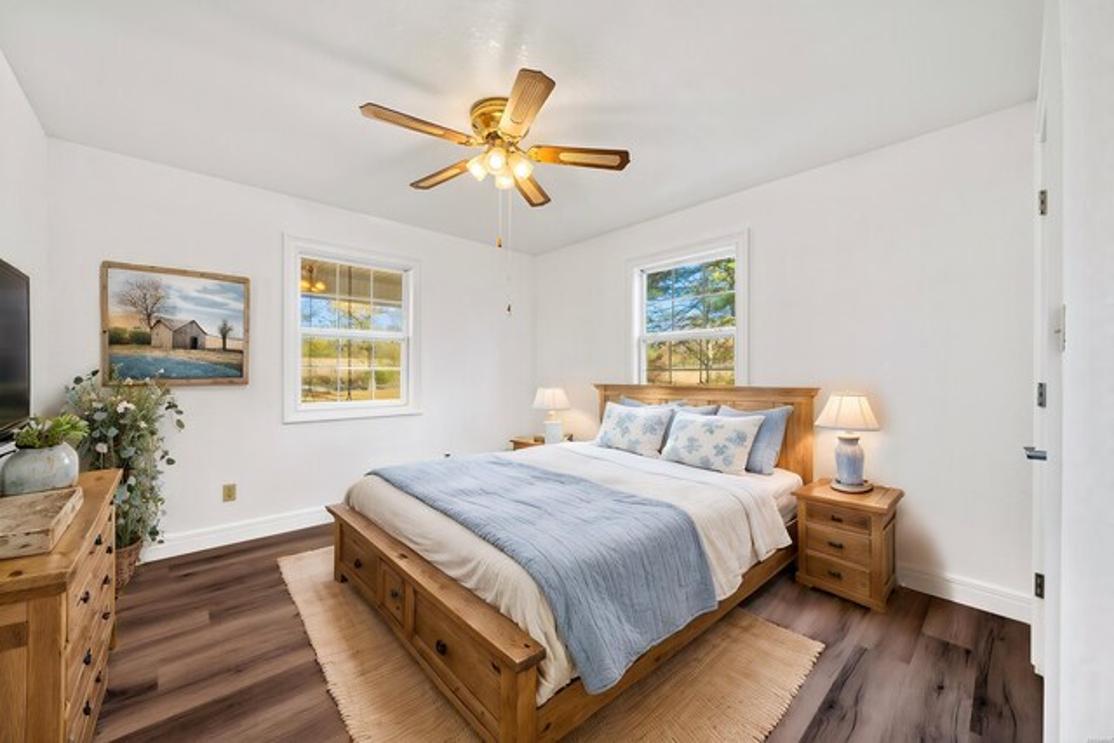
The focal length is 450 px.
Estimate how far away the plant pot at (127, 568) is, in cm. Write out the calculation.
Opposite edges: (123, 547), (123, 588)
Actual size ≈ 23.5 cm
Size in the image = 588 - 547 = 41 px
Depth = focal length · actual size / size in the image = 450 · 23.5 / 41 = 257.9 cm
